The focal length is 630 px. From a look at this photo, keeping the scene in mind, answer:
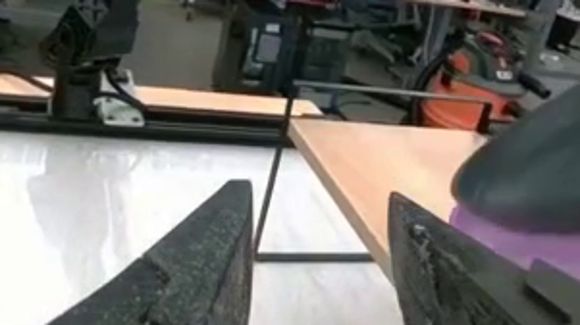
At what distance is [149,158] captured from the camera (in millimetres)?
697

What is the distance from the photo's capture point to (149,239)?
56.9cm

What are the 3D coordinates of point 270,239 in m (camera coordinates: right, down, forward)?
(-0.020, 0.073, 0.613)

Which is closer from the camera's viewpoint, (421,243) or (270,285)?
(421,243)

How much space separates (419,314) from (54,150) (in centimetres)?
63.0

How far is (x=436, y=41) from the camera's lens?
3.55 metres

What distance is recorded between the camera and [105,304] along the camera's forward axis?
0.07 metres

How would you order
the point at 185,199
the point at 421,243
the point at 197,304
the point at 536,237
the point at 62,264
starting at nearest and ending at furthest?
the point at 197,304 < the point at 421,243 < the point at 536,237 < the point at 62,264 < the point at 185,199

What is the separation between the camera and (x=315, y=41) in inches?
116.34

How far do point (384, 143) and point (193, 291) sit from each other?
1.504 feet

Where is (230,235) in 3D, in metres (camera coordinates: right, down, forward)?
(-0.008, 0.010, 0.084)

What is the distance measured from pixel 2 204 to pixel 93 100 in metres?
0.19

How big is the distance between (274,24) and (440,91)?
33.18 inches

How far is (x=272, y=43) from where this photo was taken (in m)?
2.88

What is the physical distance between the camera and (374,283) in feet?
1.95

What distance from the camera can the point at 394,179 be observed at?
0.46 m

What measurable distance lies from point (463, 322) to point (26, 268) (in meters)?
0.48

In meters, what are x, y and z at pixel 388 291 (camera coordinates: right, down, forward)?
(0.088, 0.116, 0.591)

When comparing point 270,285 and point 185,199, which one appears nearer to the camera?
point 270,285

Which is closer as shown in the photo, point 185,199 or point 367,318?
point 367,318

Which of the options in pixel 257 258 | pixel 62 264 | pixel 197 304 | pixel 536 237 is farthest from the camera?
pixel 257 258

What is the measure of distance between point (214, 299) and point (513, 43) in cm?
354.7

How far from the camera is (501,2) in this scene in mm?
3434
